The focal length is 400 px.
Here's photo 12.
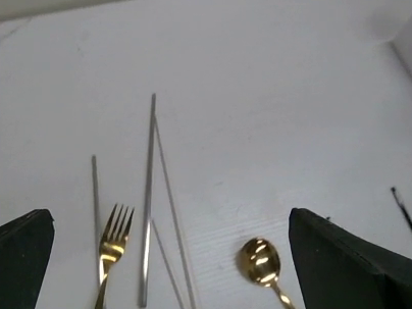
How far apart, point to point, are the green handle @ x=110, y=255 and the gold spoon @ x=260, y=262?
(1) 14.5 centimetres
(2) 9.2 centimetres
(1)
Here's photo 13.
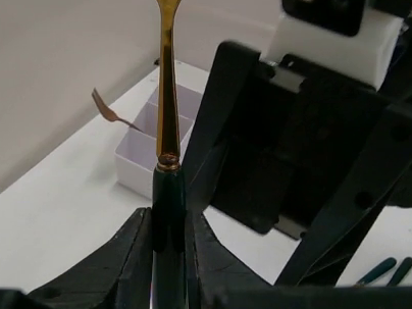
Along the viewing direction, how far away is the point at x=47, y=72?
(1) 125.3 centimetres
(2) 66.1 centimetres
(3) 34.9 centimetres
(2)
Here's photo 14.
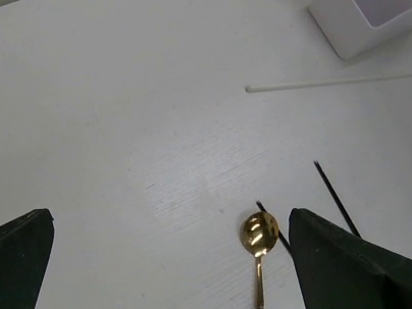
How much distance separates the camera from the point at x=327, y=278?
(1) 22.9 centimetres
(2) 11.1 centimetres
(2)
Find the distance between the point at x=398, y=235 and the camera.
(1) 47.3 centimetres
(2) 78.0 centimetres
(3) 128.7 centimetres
(1)
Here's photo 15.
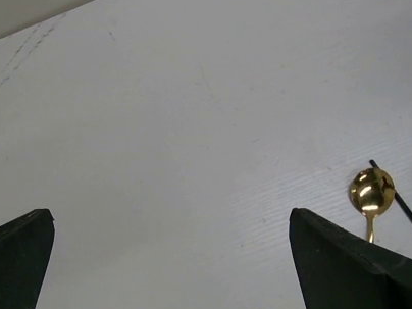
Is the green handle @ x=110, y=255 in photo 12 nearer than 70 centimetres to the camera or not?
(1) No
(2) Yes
(2)
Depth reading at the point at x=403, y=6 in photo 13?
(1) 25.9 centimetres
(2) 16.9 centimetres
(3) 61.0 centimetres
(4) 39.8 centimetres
(2)
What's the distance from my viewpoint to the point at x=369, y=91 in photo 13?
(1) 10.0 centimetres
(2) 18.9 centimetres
(2)
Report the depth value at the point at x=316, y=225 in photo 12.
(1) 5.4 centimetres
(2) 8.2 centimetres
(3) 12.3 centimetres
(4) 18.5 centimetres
(3)
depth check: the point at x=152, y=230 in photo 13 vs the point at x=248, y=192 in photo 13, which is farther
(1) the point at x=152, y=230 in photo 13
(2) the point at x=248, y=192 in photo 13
(2)
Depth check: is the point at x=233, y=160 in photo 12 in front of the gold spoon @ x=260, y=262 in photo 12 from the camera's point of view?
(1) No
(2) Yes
(1)
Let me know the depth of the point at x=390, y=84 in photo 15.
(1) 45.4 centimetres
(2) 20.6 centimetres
(1)
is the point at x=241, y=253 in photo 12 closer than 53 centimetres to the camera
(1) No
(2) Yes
(2)
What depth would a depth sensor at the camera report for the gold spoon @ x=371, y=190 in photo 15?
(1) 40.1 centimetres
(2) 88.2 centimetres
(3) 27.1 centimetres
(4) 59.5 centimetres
(1)
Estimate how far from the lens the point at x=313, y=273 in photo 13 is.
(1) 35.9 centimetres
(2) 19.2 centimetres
(2)
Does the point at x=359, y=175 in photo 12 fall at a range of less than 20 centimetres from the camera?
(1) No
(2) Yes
(1)
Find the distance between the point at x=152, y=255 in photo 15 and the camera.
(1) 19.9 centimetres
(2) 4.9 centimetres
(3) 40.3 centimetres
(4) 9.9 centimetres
(3)
